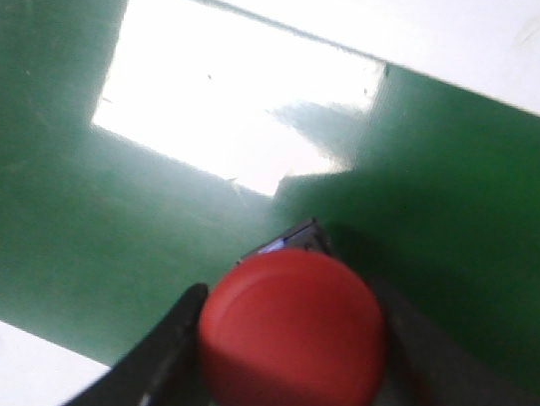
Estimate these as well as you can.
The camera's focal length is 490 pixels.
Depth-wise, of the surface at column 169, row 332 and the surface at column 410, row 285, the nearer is the surface at column 169, row 332.
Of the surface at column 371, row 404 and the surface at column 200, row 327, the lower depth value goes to the surface at column 371, row 404.
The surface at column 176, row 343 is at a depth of 86 millimetres.
